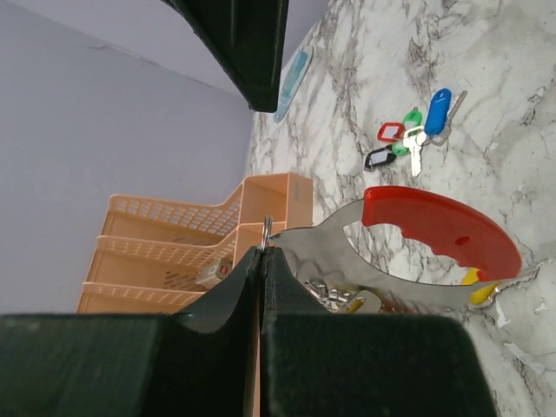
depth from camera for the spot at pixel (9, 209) 59.2 centimetres.
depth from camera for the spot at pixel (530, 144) 24.1 centimetres.
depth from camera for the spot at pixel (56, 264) 59.7 centimetres.
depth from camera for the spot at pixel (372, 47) 46.9 centimetres.
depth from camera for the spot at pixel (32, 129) 65.7 centimetres.
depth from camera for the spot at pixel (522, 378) 20.8 centimetres.
